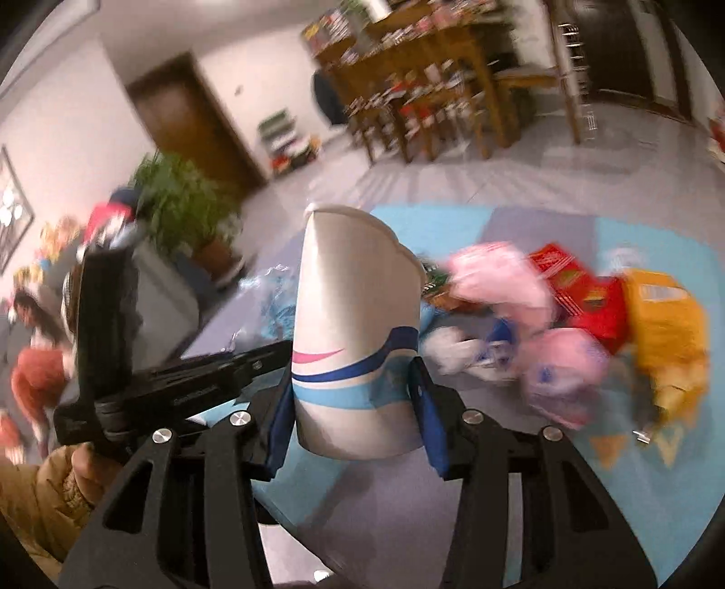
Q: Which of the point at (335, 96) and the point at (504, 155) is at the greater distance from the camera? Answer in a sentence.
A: Looking at the point at (335, 96) and the point at (504, 155), the one further back is the point at (335, 96).
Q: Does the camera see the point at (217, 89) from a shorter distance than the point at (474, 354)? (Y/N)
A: N
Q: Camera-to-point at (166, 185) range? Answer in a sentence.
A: The image puts the point at (166, 185) at a depth of 1.1 m.
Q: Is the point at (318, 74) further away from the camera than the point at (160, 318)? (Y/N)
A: Y
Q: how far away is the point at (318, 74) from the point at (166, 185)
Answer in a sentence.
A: The point at (166, 185) and the point at (318, 74) are 1.7 m apart.
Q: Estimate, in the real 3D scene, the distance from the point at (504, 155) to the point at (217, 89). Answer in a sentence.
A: Between the point at (504, 155) and the point at (217, 89), the distance is 2.9 m.
